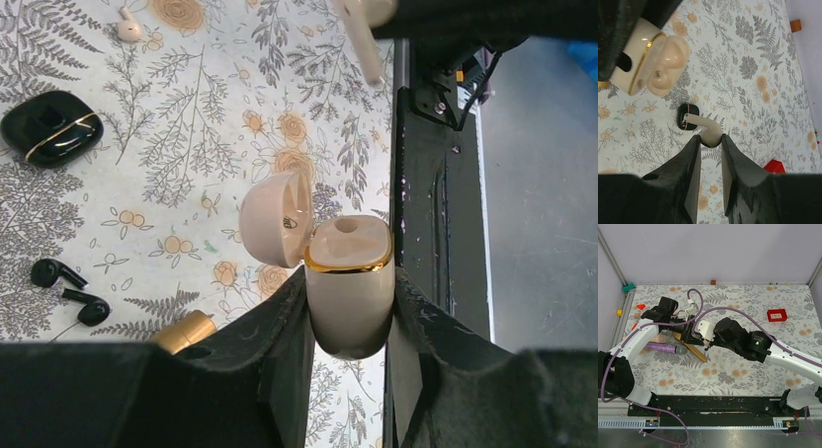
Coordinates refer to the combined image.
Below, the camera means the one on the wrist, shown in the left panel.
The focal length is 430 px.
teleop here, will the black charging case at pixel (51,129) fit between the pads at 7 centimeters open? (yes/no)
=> yes
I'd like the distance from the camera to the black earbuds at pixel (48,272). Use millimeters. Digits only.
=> 260
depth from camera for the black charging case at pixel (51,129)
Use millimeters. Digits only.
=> 271
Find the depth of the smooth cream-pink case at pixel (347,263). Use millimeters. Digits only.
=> 99
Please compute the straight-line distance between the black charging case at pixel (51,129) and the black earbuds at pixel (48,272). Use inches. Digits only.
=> 3.6
